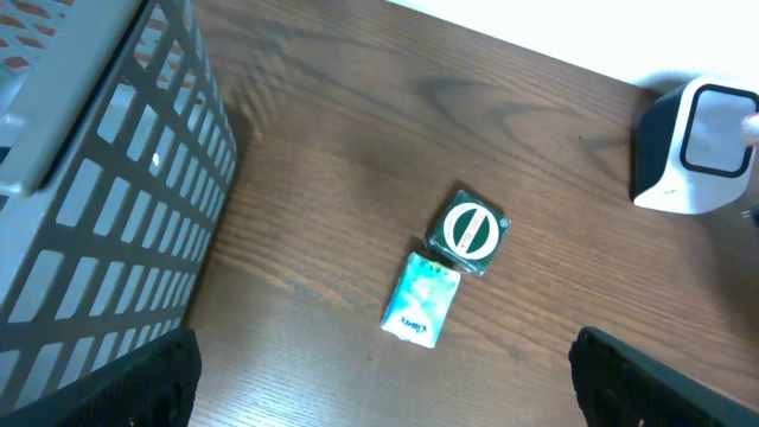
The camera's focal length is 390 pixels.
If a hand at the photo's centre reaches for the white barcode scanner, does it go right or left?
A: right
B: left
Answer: A
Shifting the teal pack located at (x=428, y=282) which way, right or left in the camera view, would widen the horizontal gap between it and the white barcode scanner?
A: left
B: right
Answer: A
